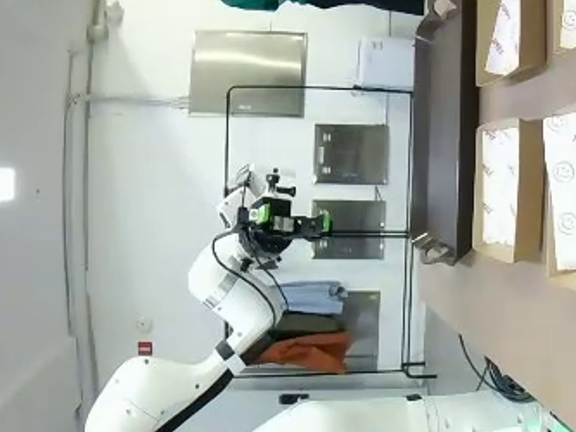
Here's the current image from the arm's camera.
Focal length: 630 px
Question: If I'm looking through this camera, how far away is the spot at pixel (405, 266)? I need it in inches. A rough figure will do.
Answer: 163 in

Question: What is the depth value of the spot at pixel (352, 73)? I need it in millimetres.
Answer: 4386 mm

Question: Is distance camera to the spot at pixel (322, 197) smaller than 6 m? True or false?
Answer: true

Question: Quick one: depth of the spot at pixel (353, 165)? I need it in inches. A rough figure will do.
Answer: 171 in

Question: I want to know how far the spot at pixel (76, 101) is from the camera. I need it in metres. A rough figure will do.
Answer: 4.11 m

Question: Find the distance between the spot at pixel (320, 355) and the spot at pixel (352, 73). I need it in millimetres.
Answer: 1970 mm

